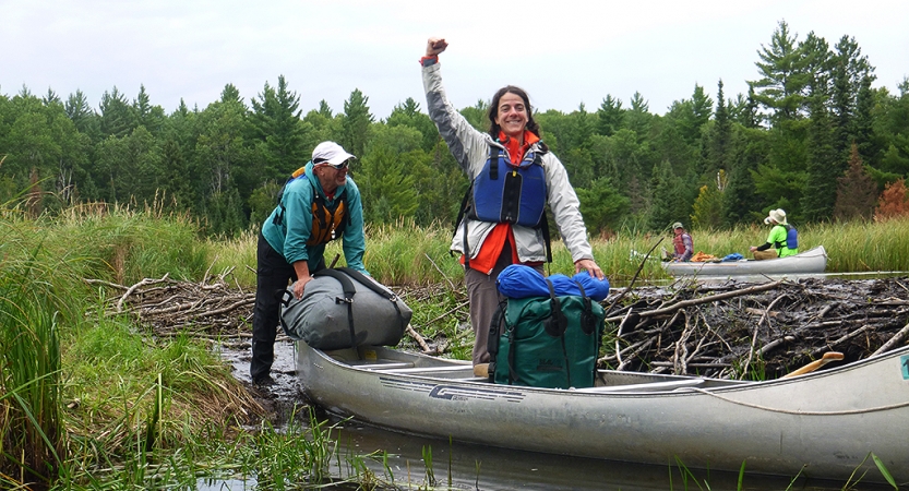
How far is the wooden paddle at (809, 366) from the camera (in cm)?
425.4
